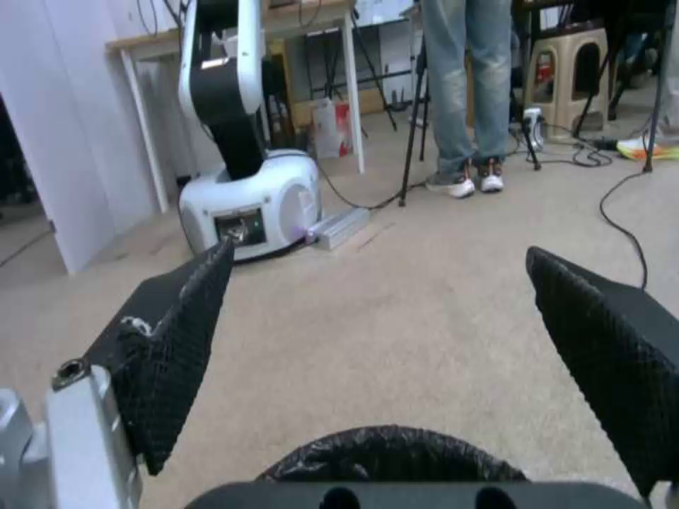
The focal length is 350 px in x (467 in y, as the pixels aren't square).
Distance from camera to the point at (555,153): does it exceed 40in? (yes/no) Yes
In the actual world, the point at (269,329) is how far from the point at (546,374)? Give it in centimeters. Approximately 61.1cm
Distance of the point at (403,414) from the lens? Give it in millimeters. Approximately 610mm
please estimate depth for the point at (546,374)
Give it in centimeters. Approximately 62.5cm
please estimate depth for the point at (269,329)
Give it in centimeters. Approximately 87.9cm
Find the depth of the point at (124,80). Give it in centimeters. Approximately 176.1cm
